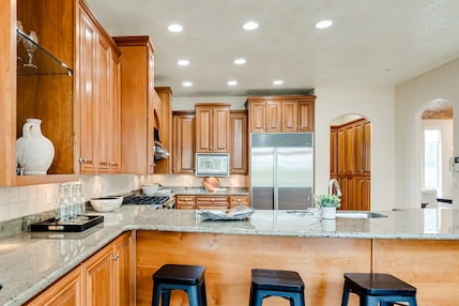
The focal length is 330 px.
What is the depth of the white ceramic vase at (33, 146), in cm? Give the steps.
Edges: (35, 118), (35, 175)
Real span ≈ 30.1 cm
Span in pixels = 175 − 118 = 57 px
Depth = focal length × real span / span in pixels = 330 × 30.1 / 57 = 174.3 cm
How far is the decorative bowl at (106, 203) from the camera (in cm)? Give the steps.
Edges: (89, 202), (123, 200)
Real span ≈ 32.5 cm
Span in pixels = √((123 − 89)² + (202 − 200)²) = 34 px
Depth = focal length × real span / span in pixels = 330 × 32.5 / 34 = 315.4 cm
